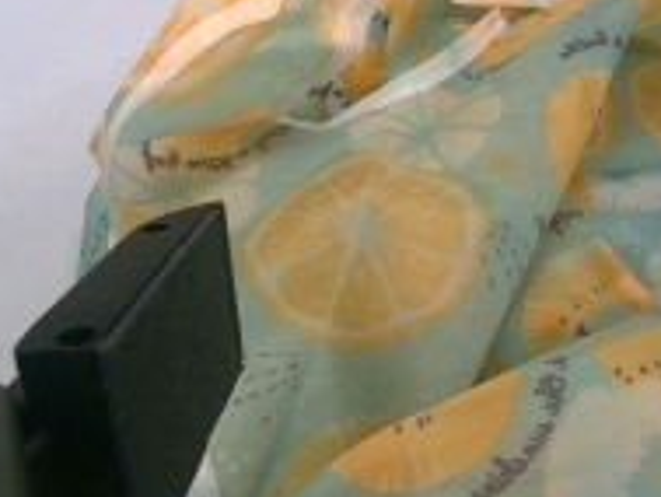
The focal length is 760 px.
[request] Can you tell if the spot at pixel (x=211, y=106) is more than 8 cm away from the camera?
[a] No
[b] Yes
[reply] b
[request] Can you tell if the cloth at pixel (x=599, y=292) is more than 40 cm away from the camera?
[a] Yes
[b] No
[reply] b
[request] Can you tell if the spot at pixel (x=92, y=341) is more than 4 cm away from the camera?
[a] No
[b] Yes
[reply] b
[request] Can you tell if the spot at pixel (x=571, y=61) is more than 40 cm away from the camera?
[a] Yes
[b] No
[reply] b
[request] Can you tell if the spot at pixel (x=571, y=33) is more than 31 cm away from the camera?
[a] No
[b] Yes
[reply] a
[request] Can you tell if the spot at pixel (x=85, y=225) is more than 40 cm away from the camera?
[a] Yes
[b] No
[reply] b
